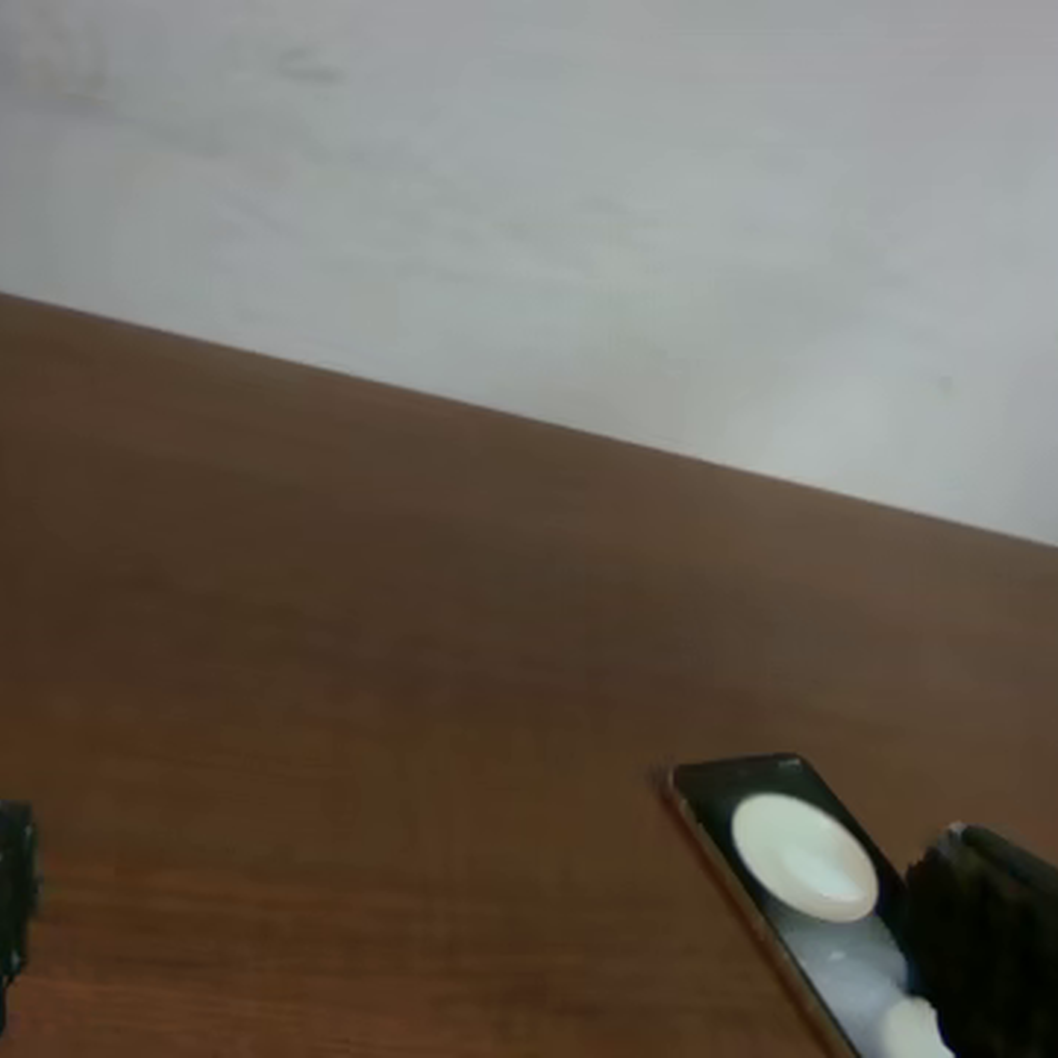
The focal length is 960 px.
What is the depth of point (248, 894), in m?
0.283
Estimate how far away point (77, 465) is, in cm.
44.7
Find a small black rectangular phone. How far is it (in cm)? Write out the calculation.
Location: (839, 959)
Endpoints: (732, 760), (892, 1007)
Span in pixels = √((892 − 732)² + (1007 − 760)²) = 294 px
Real span ≈ 10.5 cm
Distance = focal length × real span ÷ span in pixels = 960 × 10.5 ÷ 294 = 34.3 cm
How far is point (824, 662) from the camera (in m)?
0.489
